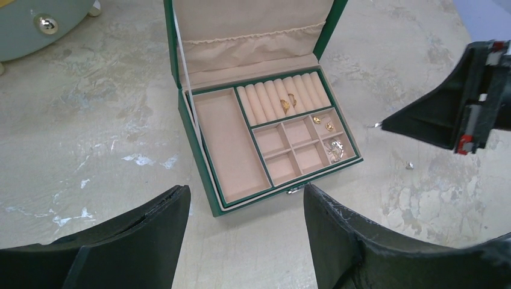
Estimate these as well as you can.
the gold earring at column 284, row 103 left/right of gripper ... Right
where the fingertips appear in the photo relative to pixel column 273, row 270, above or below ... Above
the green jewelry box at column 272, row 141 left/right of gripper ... Right
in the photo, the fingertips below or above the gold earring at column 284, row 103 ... Below
